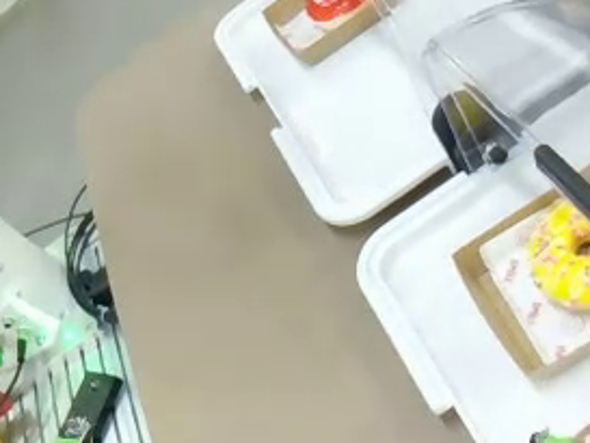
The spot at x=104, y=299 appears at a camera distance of 1055 millimetres.
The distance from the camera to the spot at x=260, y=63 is 940 millimetres.
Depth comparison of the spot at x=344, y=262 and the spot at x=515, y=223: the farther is the spot at x=344, y=262.
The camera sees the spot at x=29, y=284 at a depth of 1031 millimetres.
